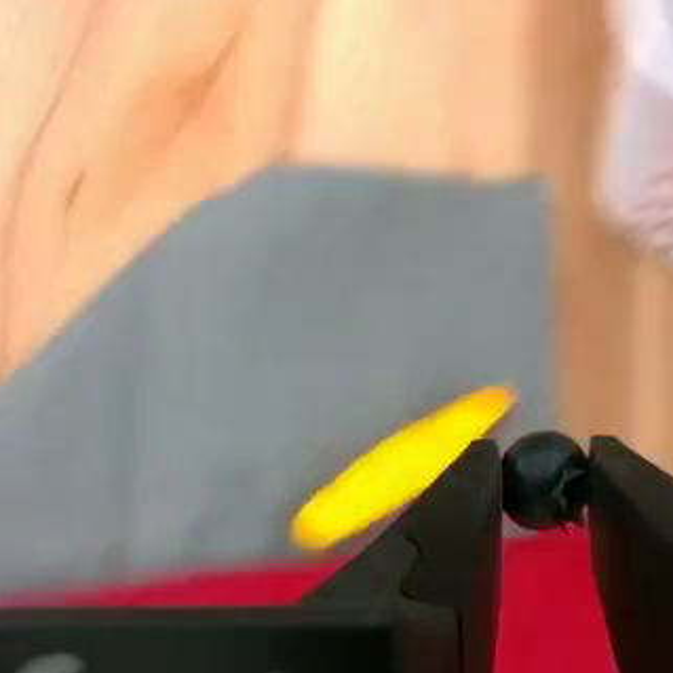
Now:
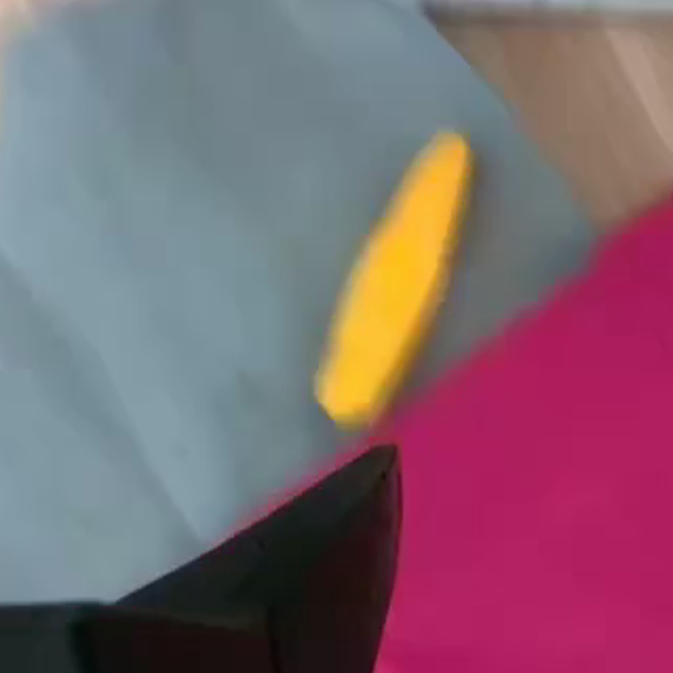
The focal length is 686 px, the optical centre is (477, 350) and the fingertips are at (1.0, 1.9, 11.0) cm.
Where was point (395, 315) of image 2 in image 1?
[403, 482]
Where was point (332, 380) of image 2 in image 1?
[316, 511]
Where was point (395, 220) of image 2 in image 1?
[432, 427]
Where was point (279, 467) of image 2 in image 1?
[230, 553]
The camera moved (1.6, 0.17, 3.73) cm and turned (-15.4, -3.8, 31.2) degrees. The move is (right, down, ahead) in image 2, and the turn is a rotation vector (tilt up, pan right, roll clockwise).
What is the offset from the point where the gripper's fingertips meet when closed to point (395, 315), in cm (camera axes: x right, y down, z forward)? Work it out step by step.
Same point in image 1: (403, 482)
Lens distortion: small
Without the rotation = (403, 482) rotated by (15.4, 3.8, -31.2) degrees = (476, 311)
Disparity in x = 476 − 395 = 81 px
Pixels from centre = 476 − 477 = -1 px
Depth = (focal length × move right − pixels from centre × move ahead) / disparity = (686 × 1.6 − (-1) × 3.73) / 81 = (1097.6 − (-3.73)) / 81 = 1101.33 / 81 = 13.6 cm
Right of the camera = (x − centre x) × depth / focal length = (395 − 477) × 13.6 / 686 = -1.6 cm
Down from the camera = (y − centre y) × depth / focal length = (315 − 350) × 13.6 / 686 = -0.7 cm
Offset = (right, down, depth) − fingertips = (-1.6, -0.7, 13.6) − (1.0, 1.9, 11.0) = (-2.6, -2.6, 2.6) cm
If I closed now, would that point be between the fingertips? no
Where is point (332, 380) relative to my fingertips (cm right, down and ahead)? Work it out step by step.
Same point in image 1: (316, 511)
Lens distortion: small
Without the rotation = (316, 511) rotated by (15.4, 3.8, -31.2) degrees = (420, 377)
Disparity in x = 420 − 332 = 88 px
Pixels from centre = 420 − 477 = -57 px
Depth = (focal length × move right − pixels from centre × move ahead) / disparity = (686 × 1.6 − (-57) × 3.73) / 88 = (1097.6 − (-212.61)) / 88 = 1310.21 / 88 = 14.9 cm
Right of the camera = (x − centre x) × depth / focal length = (332 − 477) × 14.9 / 686 = -3.1 cm
Down from the camera = (y − centre y) × depth / focal length = (380 − 350) × 14.9 / 686 = 0.7 cm
Offset = (right, down, depth) − fingertips = (-3.1, 0.7, 14.9) − (1.0, 1.9, 11.0) = (-4.1, -1.2, 3.9) cm
If I closed now, would that point be between the fingertips? no
